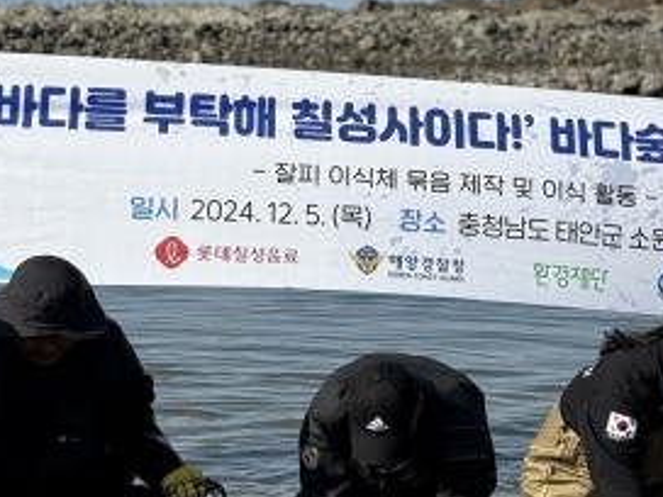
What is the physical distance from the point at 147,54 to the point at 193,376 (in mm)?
25404

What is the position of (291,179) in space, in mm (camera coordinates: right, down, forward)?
(-140, -242, 7181)

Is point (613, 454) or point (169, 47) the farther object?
point (169, 47)

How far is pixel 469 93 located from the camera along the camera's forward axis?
7.29m

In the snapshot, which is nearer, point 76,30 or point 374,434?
point 374,434

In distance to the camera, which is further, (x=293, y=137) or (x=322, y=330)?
(x=322, y=330)

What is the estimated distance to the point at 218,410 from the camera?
9.29 m

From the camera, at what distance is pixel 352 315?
11621mm

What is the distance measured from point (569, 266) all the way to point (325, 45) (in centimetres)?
2950

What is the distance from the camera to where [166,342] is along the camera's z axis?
10.8 meters

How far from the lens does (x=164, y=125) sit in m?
7.19

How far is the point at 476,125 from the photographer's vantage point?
285 inches

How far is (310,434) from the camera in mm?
6713

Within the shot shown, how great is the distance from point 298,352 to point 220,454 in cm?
206

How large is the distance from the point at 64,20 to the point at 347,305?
28.3 meters

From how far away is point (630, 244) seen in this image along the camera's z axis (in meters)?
7.24

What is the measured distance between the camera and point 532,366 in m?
10.2

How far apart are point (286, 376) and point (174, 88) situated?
3.00 m

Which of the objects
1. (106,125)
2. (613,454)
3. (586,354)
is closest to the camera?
(613,454)

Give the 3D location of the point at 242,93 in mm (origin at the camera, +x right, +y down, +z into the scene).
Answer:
(-312, -543, 7236)

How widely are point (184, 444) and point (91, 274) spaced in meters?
1.72

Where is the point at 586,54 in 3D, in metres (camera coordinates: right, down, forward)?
(4.27, -3.25, 34.30)

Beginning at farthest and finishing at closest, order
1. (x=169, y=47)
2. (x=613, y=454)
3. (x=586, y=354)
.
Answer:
(x=169, y=47)
(x=586, y=354)
(x=613, y=454)
